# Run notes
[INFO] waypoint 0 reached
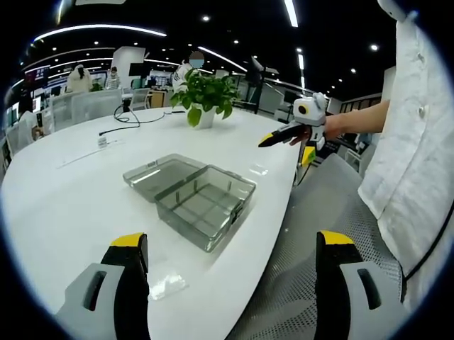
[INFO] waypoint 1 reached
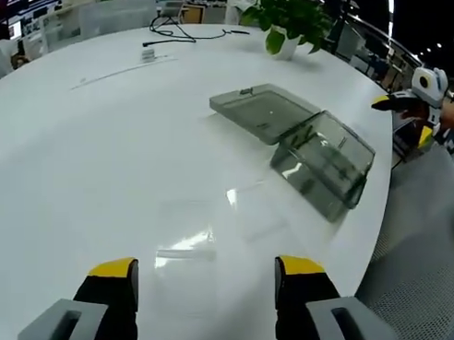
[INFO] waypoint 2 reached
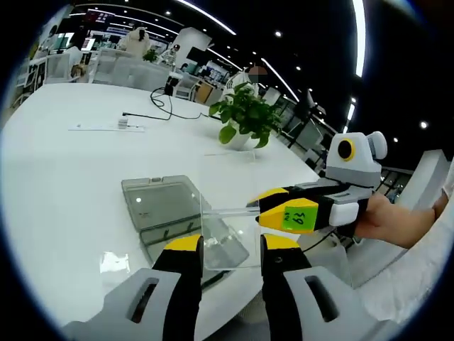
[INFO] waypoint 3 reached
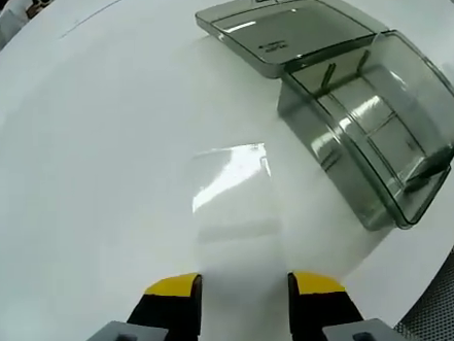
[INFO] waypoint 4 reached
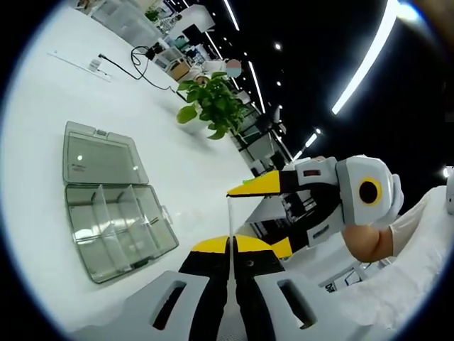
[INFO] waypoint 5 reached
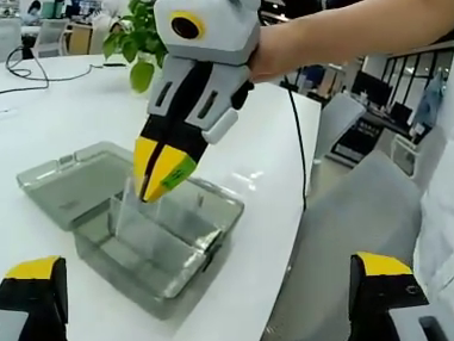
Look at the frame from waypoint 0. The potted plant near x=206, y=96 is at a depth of 65.0 centimetres.
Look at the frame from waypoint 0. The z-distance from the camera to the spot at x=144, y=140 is 49.7 centimetres.
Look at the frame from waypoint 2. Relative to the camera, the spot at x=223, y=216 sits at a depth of 12.3 centimetres.
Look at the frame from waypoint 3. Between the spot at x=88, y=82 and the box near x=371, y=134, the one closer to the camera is the box near x=371, y=134.
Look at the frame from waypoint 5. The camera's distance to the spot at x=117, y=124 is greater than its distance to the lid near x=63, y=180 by 22.8 centimetres.
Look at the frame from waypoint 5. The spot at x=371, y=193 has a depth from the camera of 29.4 centimetres.
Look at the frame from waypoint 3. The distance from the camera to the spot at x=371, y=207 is 10.5 centimetres.
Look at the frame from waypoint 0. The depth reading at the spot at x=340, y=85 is 366.3 centimetres.
